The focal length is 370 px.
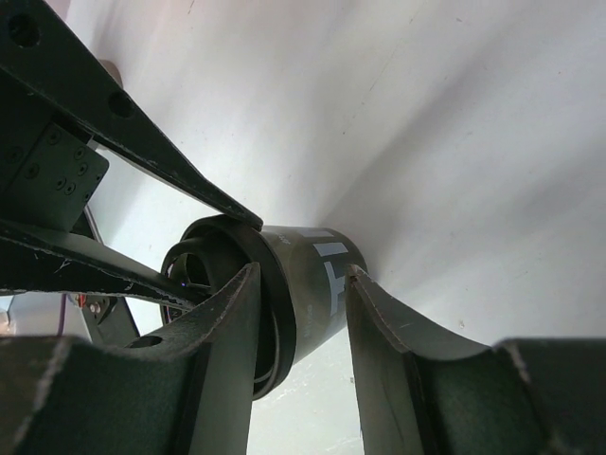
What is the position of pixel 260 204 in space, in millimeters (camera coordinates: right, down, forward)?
(-37, -20, 297)

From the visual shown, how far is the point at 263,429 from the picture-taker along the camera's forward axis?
1.028 feet

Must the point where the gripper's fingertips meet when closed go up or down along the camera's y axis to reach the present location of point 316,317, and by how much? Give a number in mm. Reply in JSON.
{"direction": "down", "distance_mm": 26}

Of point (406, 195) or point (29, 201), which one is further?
point (406, 195)

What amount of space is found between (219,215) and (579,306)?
0.17 meters

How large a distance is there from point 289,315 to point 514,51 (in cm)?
16.6

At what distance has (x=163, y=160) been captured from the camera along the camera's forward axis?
0.467 feet

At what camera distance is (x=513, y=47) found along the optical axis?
0.585 ft

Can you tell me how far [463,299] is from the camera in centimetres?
20.3

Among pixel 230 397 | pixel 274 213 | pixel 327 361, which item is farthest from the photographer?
pixel 274 213

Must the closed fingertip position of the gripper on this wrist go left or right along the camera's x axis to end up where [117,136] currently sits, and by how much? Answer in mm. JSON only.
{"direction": "left", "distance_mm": 66}

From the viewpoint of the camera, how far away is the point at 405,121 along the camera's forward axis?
218 mm

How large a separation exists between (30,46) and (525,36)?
0.20 meters

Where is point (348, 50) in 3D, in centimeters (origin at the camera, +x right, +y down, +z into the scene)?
(2.7, -11.6, 23.8)

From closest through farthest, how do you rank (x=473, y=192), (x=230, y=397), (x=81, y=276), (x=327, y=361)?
(x=230, y=397), (x=81, y=276), (x=473, y=192), (x=327, y=361)

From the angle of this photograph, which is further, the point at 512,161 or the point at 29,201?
the point at 512,161

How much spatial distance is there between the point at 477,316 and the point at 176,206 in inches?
11.36

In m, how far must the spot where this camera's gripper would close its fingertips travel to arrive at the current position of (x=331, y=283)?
0.05

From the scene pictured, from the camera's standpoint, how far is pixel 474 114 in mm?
193

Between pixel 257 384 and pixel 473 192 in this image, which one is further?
pixel 473 192

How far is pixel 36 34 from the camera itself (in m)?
0.10

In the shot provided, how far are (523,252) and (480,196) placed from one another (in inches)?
1.38

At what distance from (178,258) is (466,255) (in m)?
0.15

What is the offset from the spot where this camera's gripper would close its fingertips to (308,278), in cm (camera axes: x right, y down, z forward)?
(0.2, 0.7, 3.1)

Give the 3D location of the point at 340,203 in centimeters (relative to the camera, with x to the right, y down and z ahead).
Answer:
(2.2, -1.8, 25.1)

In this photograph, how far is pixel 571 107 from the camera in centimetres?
16.6

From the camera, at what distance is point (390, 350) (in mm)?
69
